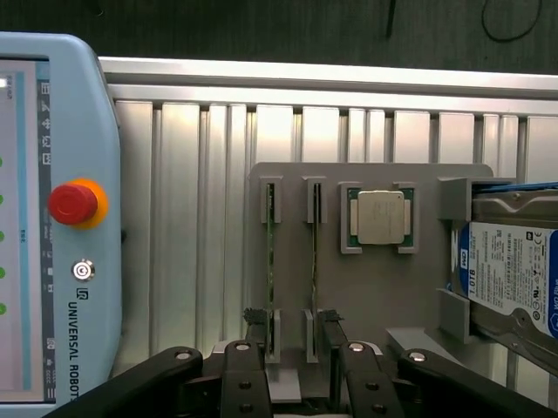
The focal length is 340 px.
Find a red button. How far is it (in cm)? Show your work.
Location: (72, 202)
Endpoints: (72, 184), (72, 224)
Span in pixels = 224 - 184 = 40 px
Physical span ≈ 2.7 cm
Distance = focal length × physical span / span in pixels = 340 × 2.7 / 40 = 23.0 cm
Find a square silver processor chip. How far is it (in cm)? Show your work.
Location: (380, 222)
Endpoints: (381, 191), (381, 244)
Span in pixels = 244 - 191 = 53 px
Physical span ≈ 4.3 cm
Distance = focal length × physical span / span in pixels = 340 × 4.3 / 53 = 27.6 cm
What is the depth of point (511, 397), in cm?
8.5
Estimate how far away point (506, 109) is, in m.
0.299
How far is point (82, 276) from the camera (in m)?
0.253
